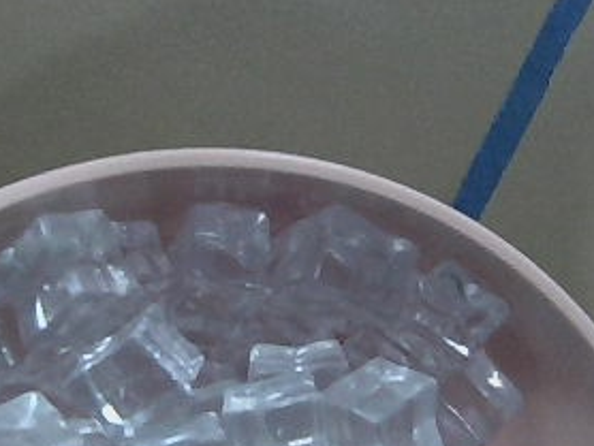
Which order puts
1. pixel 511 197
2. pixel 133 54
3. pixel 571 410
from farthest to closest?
pixel 511 197
pixel 133 54
pixel 571 410

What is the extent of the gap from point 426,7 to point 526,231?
0.238 feet

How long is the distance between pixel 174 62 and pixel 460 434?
12.6 centimetres

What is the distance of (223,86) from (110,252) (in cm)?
7.6

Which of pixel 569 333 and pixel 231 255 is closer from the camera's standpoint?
pixel 569 333

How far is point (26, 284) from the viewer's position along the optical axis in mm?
216

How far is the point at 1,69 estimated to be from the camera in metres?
0.269

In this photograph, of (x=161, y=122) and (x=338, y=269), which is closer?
(x=338, y=269)

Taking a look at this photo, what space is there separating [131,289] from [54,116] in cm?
7.6

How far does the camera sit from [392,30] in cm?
28.4

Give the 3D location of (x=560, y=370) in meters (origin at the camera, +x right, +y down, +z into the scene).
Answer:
(0.057, 0.032, 0.216)

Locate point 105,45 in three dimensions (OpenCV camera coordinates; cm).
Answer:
(-5.3, -4.9, 27.3)

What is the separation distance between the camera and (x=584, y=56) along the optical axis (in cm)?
29.3

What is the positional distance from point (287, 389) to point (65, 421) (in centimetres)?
5.2

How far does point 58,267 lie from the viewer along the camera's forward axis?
213mm

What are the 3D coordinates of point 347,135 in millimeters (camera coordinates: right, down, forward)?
(14, -25, 285)

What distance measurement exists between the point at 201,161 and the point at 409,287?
66 mm

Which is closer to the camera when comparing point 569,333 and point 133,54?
point 569,333

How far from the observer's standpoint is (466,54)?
288 mm

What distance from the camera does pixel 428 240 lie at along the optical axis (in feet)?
0.686

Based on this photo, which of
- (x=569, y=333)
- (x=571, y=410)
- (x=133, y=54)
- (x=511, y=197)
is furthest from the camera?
(x=511, y=197)

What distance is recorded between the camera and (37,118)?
0.893ft

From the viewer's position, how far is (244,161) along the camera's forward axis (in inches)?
7.19
